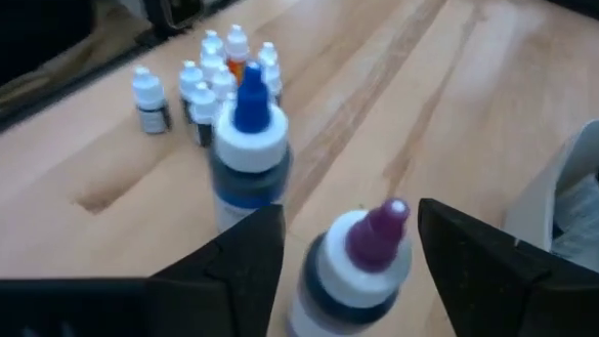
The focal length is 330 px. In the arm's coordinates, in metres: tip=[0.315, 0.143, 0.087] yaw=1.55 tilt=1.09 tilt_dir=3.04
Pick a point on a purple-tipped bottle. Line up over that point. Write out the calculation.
Purple-tipped bottle: pixel (352, 261)
Where the gripper would land: (353, 211)
Offset right in the image ≈ -0.001 m
Offset up in the image ≈ -0.017 m
Image right, in the arm's axes = (cos(yaw), sin(yaw)) = (cos(1.55), sin(1.55)) = (0.021, 1.000)
Image up, in the arm's axes = (-sin(yaw), cos(yaw)) = (-1.000, 0.021)
Move = offset right × image right + offset up × image up = -0.001 × (0.021, 1.000) + (-0.017) × (-1.000, 0.021) = (0.017, -0.001) m
New position = tip + move = (0.315, 0.143) + (0.017, -0.001) = (0.332, 0.142) m
Length of the move = √(0.017² + (-0.001)²) = 0.017 m
Already lined up (within 0.02 m)? 0.017 < 0.02, so yes
